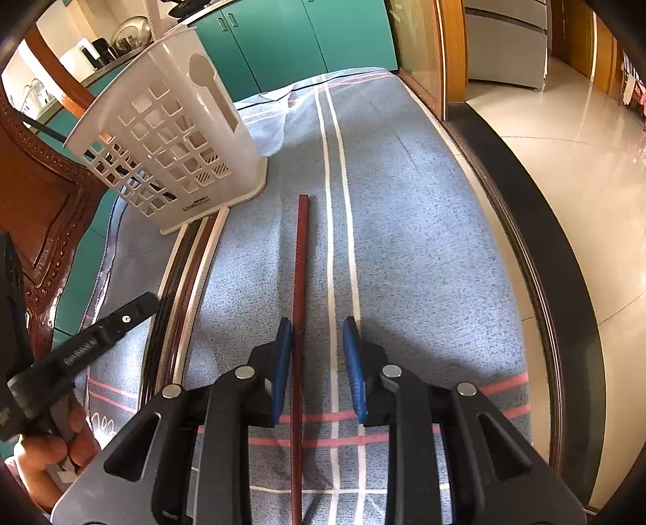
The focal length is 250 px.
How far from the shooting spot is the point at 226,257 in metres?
0.18

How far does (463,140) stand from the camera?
79.7 centimetres

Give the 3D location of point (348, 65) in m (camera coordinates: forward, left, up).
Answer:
(1.152, -0.173, 1.194)

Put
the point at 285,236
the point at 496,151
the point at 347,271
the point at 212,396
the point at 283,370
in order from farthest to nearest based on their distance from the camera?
the point at 496,151
the point at 285,236
the point at 347,271
the point at 283,370
the point at 212,396

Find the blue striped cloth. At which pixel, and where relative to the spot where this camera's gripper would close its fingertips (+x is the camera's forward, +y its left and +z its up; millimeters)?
(403, 242), offset (11, -48, 48)

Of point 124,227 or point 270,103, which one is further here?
point 270,103

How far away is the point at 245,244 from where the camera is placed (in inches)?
7.30

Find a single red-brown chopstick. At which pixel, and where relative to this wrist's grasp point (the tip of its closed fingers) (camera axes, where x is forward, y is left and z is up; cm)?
(300, 283), offset (2.2, 1.3, 2.4)

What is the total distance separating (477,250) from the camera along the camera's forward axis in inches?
4.52

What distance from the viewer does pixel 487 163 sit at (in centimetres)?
71.1

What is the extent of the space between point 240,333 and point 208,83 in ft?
0.63

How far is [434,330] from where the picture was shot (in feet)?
0.36

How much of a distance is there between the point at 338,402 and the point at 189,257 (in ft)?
0.55

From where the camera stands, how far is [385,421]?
0.07m

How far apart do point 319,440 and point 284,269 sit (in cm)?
10.6

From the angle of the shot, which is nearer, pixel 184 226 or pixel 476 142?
pixel 184 226

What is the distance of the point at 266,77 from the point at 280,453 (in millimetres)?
1677

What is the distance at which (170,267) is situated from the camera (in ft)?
0.65

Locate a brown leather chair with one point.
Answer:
(36,194)

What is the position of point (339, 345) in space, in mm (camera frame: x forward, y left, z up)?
(128, -11, -44)
